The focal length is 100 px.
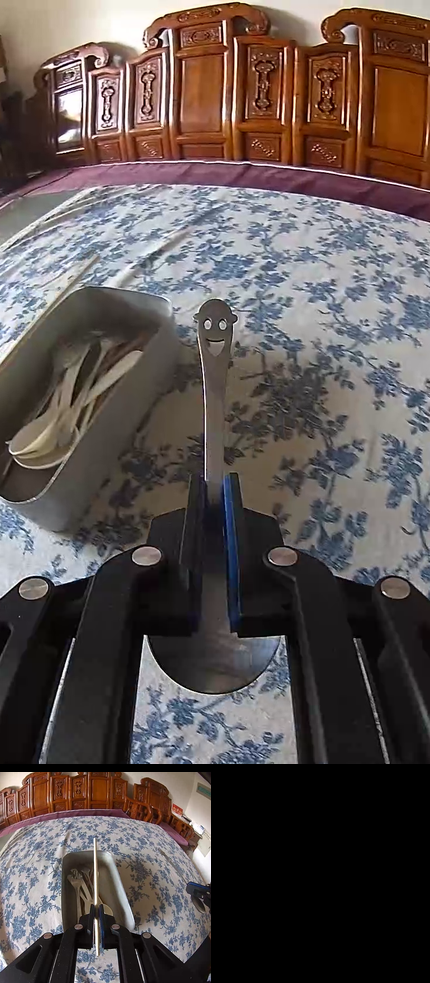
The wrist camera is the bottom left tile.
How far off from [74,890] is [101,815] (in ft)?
2.906

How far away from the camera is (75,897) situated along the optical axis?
0.223 meters

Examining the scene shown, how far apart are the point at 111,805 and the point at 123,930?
132.4cm

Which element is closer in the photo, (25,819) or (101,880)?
(101,880)

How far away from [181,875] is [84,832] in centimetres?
46.4

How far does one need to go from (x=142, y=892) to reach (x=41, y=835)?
1.570 ft

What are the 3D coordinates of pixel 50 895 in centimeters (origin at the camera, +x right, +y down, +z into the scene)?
(-13.6, 4.3, 21.5)

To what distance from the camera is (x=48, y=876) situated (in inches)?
9.73

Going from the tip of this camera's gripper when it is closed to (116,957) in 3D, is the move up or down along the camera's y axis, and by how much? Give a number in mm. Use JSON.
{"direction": "down", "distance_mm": 122}

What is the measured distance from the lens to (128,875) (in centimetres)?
28.8

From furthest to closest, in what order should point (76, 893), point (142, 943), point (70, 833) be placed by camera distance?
point (70, 833) > point (76, 893) > point (142, 943)

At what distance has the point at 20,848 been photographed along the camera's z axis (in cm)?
30.4

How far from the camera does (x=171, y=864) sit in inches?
14.38

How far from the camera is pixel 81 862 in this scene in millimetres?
263

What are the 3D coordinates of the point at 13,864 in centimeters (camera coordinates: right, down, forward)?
(-33.7, -5.5, 25.2)

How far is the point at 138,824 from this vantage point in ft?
1.837

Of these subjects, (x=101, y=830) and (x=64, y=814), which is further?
(x=64, y=814)

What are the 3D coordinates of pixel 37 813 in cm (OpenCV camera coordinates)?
(-80.2, -80.4, 81.8)

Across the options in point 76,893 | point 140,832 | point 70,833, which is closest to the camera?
point 76,893

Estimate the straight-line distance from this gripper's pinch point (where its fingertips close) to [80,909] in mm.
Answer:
86

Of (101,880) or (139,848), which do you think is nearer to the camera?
(101,880)

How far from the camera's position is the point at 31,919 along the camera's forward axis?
0.170 metres

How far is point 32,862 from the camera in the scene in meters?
0.267

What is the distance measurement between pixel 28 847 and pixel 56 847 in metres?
0.138

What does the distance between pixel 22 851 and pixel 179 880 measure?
0.646 meters

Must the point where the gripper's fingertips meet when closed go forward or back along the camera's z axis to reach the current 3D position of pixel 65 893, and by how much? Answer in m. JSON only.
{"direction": "forward", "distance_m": 0.067}

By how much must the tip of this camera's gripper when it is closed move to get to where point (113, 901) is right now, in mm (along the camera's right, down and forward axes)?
(31, 16, 105)
